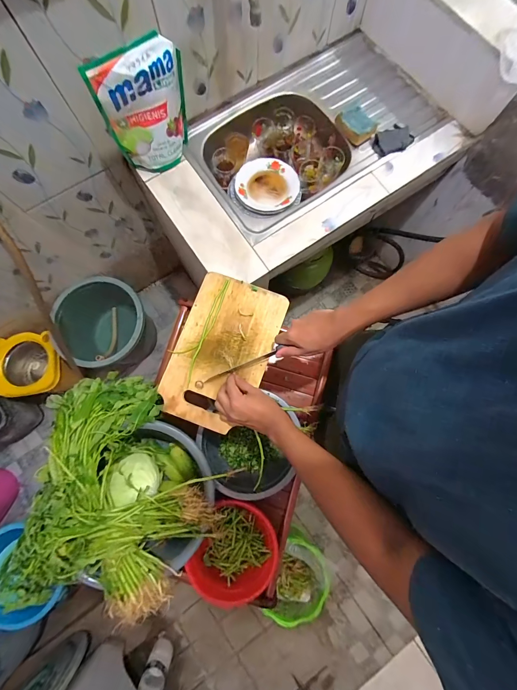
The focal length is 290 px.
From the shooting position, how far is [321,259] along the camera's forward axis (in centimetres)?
124.1

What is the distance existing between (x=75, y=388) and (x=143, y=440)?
196mm

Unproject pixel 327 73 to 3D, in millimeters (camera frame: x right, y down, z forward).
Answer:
(199, -787, 853)

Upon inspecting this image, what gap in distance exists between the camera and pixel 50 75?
574 mm

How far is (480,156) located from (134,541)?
124.1 centimetres

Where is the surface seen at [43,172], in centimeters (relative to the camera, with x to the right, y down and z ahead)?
(-52.2, -41.8, 71.5)

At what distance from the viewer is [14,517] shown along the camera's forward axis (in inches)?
47.24

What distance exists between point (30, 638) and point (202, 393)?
1452 millimetres

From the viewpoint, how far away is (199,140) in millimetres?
807

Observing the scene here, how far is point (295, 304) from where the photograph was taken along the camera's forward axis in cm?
139.7

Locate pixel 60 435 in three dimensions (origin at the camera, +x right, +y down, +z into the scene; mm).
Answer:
(-375, 172, 559)

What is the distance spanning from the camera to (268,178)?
0.850 meters

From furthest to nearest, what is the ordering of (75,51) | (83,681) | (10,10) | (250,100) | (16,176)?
1. (83,681)
2. (250,100)
3. (16,176)
4. (75,51)
5. (10,10)

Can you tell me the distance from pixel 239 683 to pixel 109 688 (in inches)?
19.43

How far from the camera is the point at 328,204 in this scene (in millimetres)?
770

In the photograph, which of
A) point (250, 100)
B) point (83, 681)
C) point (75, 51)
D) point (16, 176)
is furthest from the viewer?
point (83, 681)

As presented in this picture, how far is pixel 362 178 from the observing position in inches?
30.98

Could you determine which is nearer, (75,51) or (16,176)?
(75,51)

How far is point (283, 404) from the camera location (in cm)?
65.5

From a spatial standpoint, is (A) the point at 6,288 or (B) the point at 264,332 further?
(A) the point at 6,288

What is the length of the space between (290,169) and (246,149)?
14.0cm

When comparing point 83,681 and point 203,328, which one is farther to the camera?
point 83,681

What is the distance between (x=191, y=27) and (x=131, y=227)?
0.560 meters
